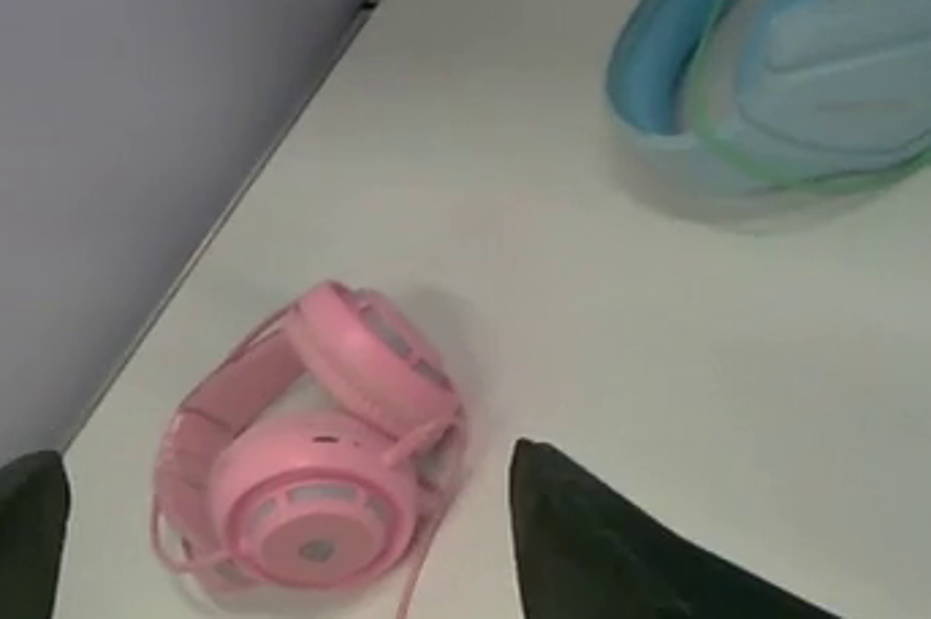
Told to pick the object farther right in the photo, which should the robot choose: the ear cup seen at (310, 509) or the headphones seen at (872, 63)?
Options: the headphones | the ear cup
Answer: the headphones
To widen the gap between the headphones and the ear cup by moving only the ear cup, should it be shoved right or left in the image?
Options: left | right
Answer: left
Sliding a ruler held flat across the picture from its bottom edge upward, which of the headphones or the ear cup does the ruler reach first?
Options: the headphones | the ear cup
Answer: the ear cup
